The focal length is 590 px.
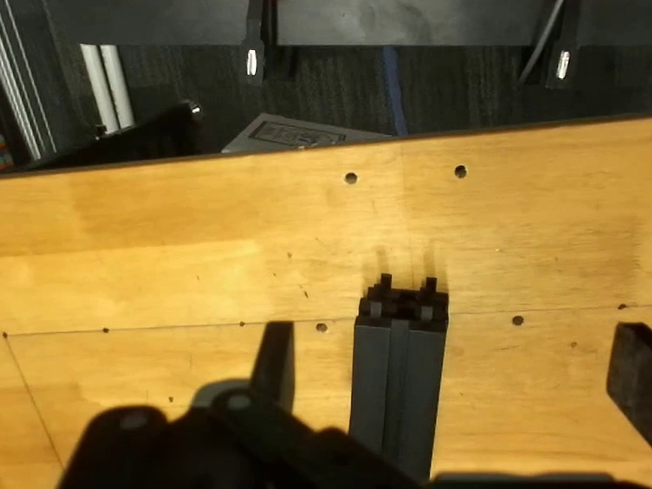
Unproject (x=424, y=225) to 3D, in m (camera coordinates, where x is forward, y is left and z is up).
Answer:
(0.454, -0.076, 0.014)

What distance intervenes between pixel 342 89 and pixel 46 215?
832 millimetres

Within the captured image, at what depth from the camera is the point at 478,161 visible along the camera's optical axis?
1.399 ft

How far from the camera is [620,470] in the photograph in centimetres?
50.8

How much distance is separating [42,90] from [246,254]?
107.9 centimetres

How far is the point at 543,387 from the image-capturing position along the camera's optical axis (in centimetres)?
49.3

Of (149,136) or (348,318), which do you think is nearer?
(348,318)

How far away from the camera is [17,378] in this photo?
1.933ft

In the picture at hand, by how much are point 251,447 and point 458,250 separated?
376 millimetres

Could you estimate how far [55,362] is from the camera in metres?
0.574

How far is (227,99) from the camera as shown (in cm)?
129.3

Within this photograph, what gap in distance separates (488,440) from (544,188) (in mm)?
238

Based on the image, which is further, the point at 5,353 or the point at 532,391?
the point at 5,353

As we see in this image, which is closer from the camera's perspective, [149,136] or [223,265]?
[223,265]

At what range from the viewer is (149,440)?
0.102m

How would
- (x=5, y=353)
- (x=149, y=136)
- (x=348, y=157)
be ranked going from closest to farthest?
1. (x=348, y=157)
2. (x=5, y=353)
3. (x=149, y=136)

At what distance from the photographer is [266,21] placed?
45.9 centimetres

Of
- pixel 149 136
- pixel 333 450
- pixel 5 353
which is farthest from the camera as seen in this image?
pixel 149 136

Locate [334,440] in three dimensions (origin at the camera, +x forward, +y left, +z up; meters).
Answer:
(0.094, -0.001, -0.031)

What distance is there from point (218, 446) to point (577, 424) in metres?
0.473

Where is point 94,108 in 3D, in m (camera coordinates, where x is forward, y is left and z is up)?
(1.345, 0.514, 0.302)

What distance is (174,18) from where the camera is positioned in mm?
486

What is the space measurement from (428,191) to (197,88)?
0.968 m
